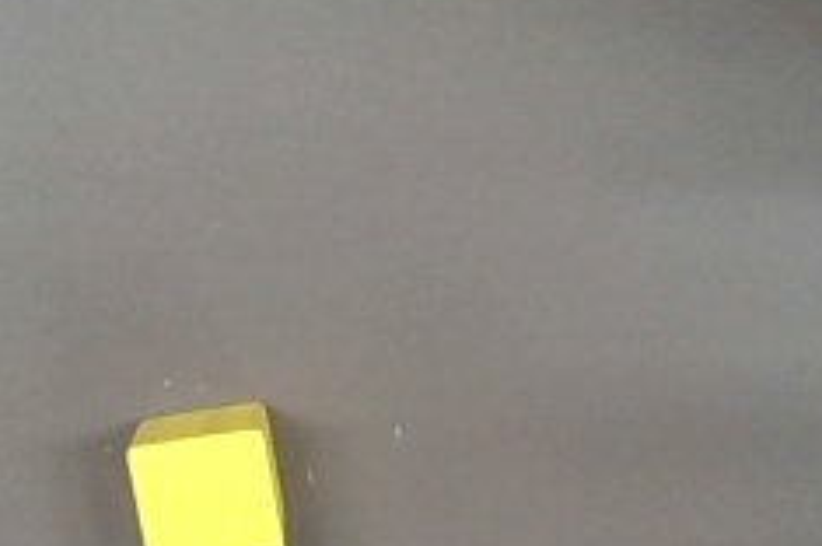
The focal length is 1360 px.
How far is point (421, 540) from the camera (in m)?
0.538
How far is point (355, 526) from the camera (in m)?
0.536
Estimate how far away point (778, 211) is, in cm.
51.4
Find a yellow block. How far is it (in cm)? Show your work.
Location: (208, 481)
Opposite edges: (137, 501), (279, 478)
Span in the image = sqrt((279 - 137)**2 + (501 - 478)**2) = 144 px
Physical span ~ 5.1 cm
Distance = focal length * physical span / span in the image = 1360 * 5.1 / 144 = 48.2 cm
